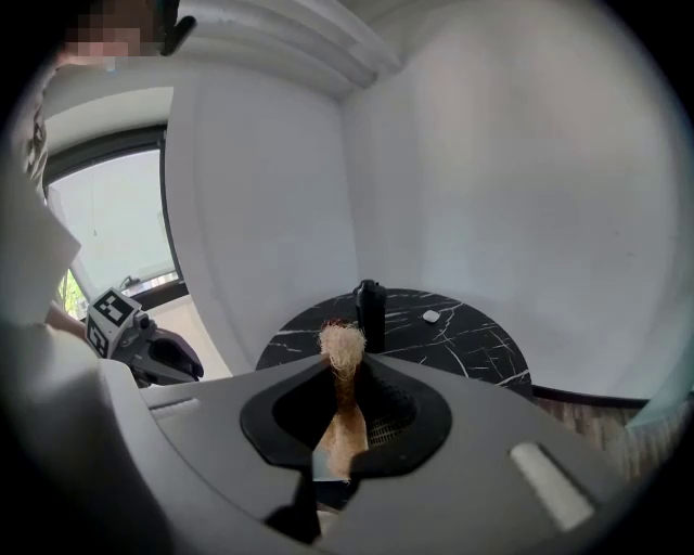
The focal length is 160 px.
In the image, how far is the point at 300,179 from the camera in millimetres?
836

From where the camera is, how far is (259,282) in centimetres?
76.6

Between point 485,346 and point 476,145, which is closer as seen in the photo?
point 485,346

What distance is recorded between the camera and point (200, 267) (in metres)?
0.560

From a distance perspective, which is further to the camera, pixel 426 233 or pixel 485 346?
pixel 426 233

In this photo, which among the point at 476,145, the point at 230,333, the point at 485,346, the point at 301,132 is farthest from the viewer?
the point at 301,132

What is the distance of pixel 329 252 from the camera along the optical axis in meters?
1.063

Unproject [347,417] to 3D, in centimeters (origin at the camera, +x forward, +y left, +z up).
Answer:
(9.5, 0.0, -10.3)

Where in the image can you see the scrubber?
(343,340)

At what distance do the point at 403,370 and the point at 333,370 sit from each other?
4.0 cm

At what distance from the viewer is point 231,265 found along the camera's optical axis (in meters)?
0.659

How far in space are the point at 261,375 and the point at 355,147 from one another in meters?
1.222

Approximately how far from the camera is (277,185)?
747mm

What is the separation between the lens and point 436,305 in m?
0.600

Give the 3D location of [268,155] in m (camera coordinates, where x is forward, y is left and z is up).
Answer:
(0.674, 0.400, 0.596)

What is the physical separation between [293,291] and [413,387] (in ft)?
3.008

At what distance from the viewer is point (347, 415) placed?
0.310 ft

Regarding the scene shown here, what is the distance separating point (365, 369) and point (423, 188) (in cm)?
87.8
